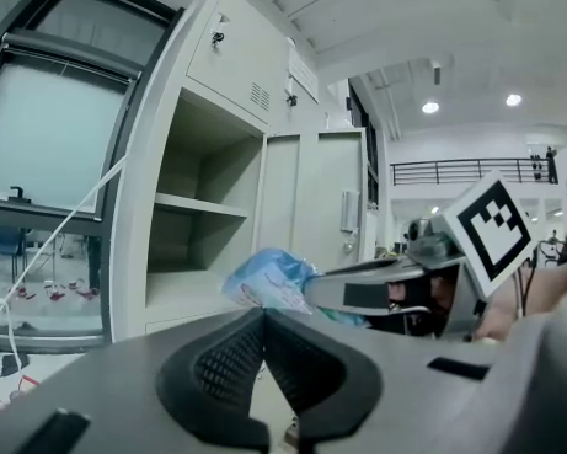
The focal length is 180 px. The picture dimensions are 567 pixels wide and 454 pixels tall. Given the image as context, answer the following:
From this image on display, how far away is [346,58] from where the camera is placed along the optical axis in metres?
1.312

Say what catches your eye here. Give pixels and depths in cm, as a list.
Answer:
- packet (269, 278): 17.3 cm

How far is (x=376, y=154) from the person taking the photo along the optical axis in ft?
18.887

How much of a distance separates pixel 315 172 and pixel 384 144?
22.204 feet

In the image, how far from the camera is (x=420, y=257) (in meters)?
0.141

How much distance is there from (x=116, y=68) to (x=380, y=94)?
19.120 feet

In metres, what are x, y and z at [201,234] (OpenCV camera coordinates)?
(-0.310, 0.030, 0.657)

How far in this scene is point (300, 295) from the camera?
0.178 meters

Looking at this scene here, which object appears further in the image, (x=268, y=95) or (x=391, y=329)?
(x=268, y=95)

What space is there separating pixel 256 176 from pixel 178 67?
1.065ft

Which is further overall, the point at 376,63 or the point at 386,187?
the point at 386,187

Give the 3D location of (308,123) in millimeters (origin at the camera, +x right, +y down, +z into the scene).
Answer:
(99, -388, 642)

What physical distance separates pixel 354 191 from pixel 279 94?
0.392 metres

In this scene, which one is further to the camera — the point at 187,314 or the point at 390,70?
the point at 390,70

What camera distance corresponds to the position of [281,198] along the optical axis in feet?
1.484

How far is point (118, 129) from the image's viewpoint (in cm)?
63.8

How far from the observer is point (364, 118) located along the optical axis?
4.880m

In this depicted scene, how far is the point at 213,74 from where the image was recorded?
0.322m
